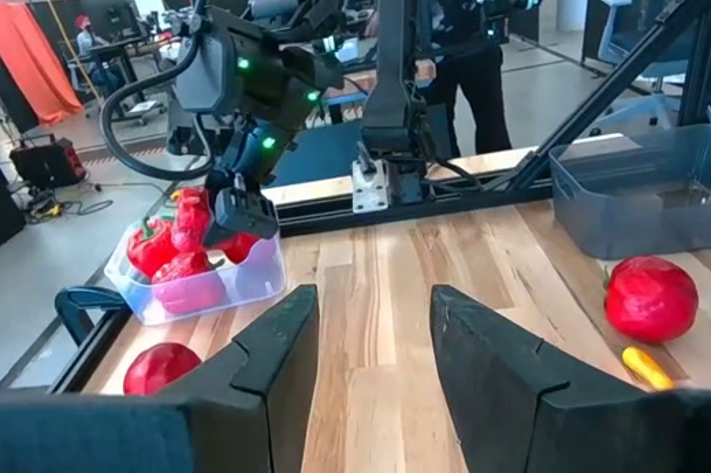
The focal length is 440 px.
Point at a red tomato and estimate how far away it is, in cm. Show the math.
Position in the image: (651, 302)
Opposite edges: (641, 341), (662, 260)
Span in pixels = sqrt((662 - 641)^2 + (341 - 260)^2) = 84 px
Physical span: about 6.7 cm
Distance = focal length * physical span / span in pixels = 440 * 6.7 / 84 = 35.1 cm
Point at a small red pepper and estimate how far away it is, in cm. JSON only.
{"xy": [152, 252], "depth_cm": 53.0}
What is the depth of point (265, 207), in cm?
40.7
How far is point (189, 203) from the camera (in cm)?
48.8
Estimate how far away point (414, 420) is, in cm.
34.7
